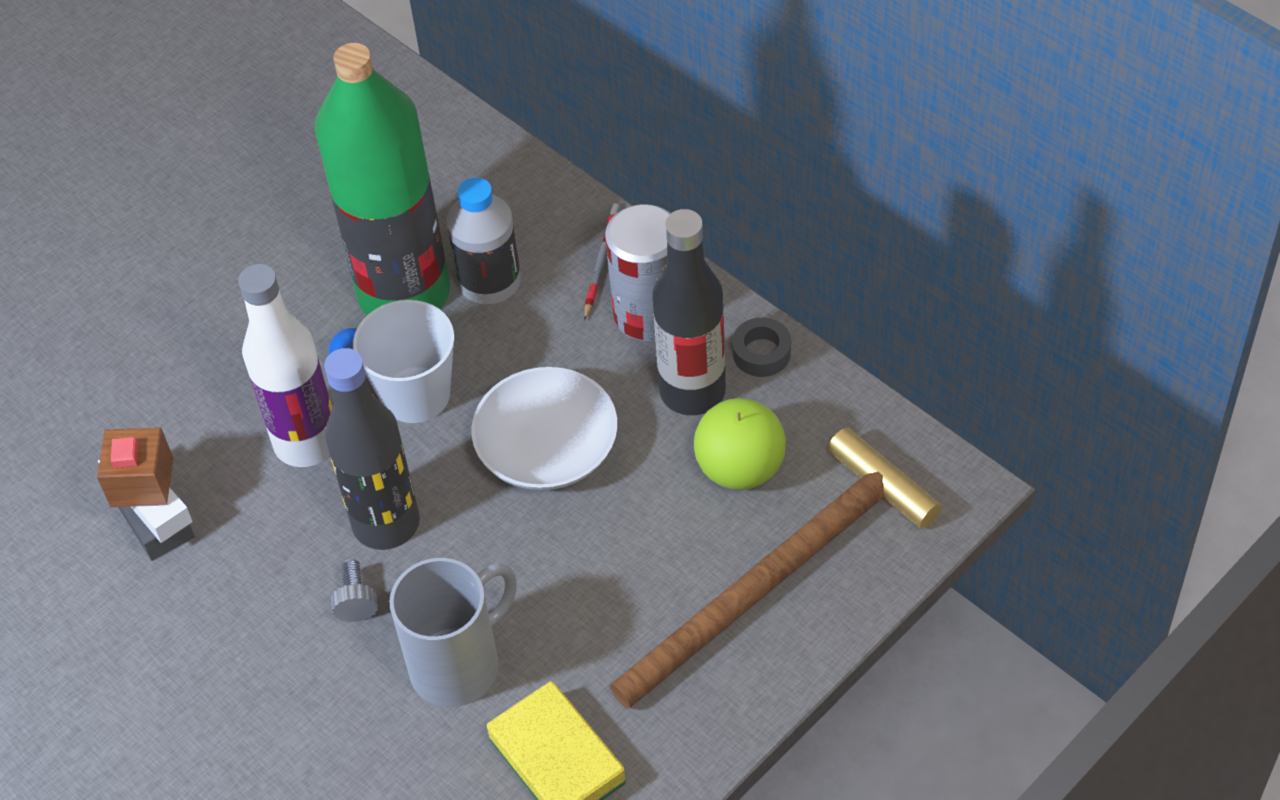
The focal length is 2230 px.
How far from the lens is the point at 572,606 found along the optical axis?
6.163 feet

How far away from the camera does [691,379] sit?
1941mm

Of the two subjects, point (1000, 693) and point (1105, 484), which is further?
point (1000, 693)

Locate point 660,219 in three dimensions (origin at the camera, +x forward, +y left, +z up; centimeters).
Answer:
(196.0, -1.8, 15.9)

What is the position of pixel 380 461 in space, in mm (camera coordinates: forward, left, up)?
(1817, 212, -50)

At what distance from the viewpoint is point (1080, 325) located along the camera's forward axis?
231.2 centimetres

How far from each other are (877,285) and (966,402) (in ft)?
0.565

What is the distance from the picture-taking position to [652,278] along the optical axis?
1958 mm

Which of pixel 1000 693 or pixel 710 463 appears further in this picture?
pixel 1000 693

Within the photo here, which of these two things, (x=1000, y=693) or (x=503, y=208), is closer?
(x=503, y=208)

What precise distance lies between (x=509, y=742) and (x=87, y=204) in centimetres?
74.4

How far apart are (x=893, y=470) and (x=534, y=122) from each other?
1155 millimetres

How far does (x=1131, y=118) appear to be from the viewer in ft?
6.699

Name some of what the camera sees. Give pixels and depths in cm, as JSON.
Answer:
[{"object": "sponge", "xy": [555, 749], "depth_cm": 177.2}, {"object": "mug", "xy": [442, 611], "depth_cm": 184.3}]

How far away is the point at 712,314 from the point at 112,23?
810 mm

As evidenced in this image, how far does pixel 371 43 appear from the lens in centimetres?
227.4

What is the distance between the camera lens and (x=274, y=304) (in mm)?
1817

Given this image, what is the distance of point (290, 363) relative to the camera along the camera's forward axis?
186.0 cm
